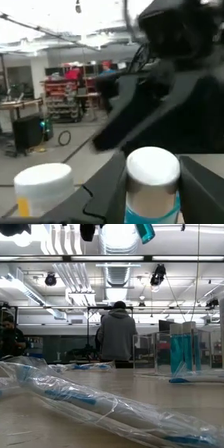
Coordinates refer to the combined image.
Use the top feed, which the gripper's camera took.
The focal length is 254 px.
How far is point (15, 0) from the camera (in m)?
4.772
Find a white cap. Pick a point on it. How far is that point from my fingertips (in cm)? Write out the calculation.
Where the fingertips would meet: pixel (151, 165), depth ≈ 11.0 cm
White cap: pixel (151, 170), depth ≈ 9.8 cm
Ahead = object depth − fingertip depth = 9.8 − 11.0 = -1.2 cm
Right of the fingertips ≈ -0.1 cm
Down from the fingertips ≈ 0.0 cm
Distance = √(ahead² + right² + down²) = √((-1.2)² + (-0.1)² + 0.0²) = 1.2 cm
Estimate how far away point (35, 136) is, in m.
4.542
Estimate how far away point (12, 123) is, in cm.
433.2
